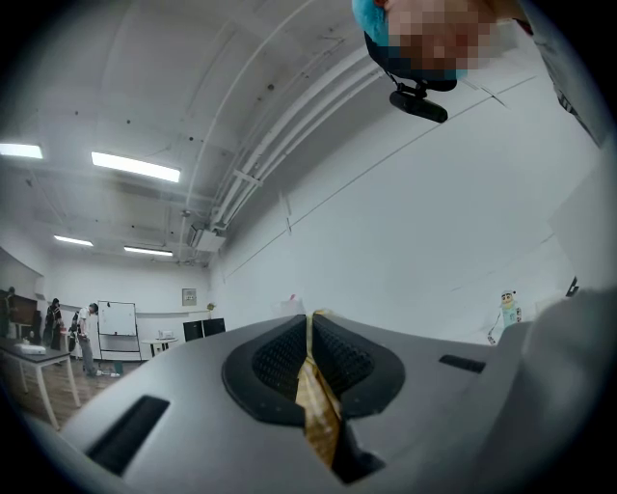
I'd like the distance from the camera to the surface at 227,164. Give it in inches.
About 87.7 in from the camera.

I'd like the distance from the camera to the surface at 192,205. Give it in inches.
About 95.9 in from the camera.

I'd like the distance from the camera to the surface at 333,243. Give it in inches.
About 52.0 in from the camera.

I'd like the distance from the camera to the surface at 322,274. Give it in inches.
About 53.5 in from the camera.

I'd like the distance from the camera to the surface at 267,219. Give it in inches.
About 85.5 in from the camera.

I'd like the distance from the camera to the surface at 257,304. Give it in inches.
About 82.7 in from the camera.

